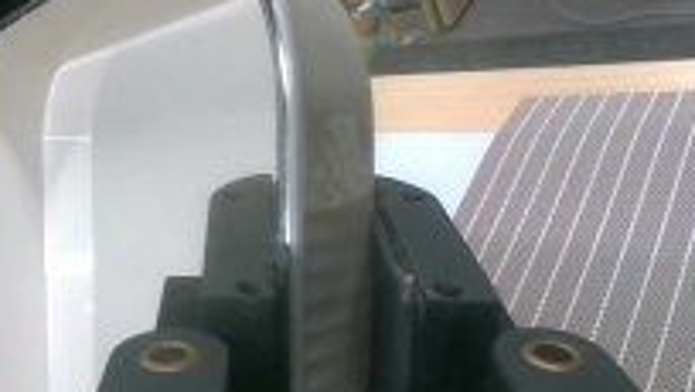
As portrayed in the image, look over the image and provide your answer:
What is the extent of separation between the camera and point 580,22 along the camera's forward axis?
1.79m

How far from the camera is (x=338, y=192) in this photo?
0.297 ft

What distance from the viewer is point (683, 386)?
0.30 meters

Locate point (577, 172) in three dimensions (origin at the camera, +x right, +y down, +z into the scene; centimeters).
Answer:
(11.7, -1.2, 40.1)

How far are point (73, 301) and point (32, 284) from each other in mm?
21

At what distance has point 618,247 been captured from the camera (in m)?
0.35

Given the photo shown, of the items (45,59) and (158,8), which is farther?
(45,59)

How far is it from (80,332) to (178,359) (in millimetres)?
144

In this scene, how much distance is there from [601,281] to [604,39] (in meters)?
1.48

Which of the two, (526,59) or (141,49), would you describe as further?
(526,59)

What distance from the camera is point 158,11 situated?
185 mm

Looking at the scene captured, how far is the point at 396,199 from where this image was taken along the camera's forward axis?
0.332ft

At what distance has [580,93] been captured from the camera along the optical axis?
0.46 m

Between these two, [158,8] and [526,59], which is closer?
[158,8]

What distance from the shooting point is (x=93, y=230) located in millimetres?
202

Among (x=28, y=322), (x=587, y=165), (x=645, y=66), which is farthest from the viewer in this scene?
(x=645, y=66)

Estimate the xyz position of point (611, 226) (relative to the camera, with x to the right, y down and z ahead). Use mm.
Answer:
(122, 14, 366)

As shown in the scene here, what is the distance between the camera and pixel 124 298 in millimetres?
189

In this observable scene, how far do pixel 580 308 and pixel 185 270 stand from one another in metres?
0.21

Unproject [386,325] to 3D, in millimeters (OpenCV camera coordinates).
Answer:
(4, 15, 86)

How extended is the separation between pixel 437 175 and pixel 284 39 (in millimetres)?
354

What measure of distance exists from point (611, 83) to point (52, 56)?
1.169ft

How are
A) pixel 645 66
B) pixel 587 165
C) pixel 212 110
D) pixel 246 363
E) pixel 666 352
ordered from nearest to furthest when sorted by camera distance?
pixel 246 363
pixel 212 110
pixel 666 352
pixel 587 165
pixel 645 66
